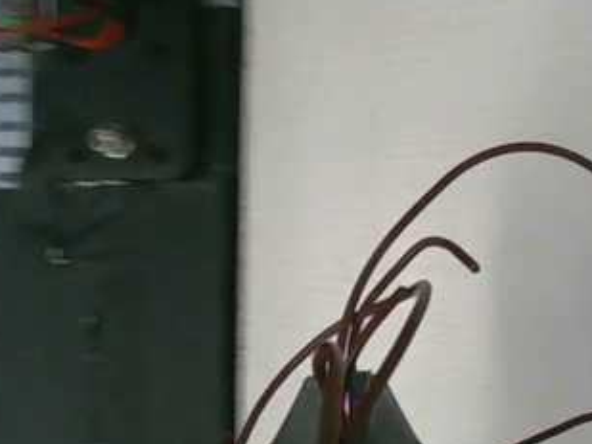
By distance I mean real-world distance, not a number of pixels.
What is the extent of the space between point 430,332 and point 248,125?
10.3cm

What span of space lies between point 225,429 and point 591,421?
13.9cm

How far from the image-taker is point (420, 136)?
0.285 m

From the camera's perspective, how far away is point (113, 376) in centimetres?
34.4

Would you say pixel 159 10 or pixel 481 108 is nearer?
pixel 481 108

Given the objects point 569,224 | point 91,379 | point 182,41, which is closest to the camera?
point 569,224

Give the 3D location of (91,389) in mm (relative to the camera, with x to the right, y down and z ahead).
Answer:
(-86, 71, 349)

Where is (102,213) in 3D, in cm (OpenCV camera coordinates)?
(-7.9, -0.3, 34.6)

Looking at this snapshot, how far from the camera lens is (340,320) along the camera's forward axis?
29.5cm

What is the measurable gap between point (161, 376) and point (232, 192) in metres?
0.080

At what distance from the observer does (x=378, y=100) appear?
293 millimetres

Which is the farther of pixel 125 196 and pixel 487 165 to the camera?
pixel 125 196

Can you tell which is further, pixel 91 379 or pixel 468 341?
pixel 91 379

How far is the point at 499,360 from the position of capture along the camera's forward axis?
0.889ft

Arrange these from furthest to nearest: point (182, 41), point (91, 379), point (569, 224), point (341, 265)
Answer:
point (91, 379), point (182, 41), point (341, 265), point (569, 224)

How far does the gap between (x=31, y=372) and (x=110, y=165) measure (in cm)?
10.1

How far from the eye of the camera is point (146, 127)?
0.329 m

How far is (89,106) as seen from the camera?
1.120 feet

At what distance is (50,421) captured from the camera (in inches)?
14.14

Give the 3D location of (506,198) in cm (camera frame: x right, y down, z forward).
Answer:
(7.0, -0.8, 27.1)

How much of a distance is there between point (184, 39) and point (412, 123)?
9.6 centimetres

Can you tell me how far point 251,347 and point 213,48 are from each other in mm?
115

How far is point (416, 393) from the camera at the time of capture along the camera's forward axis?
0.931 feet
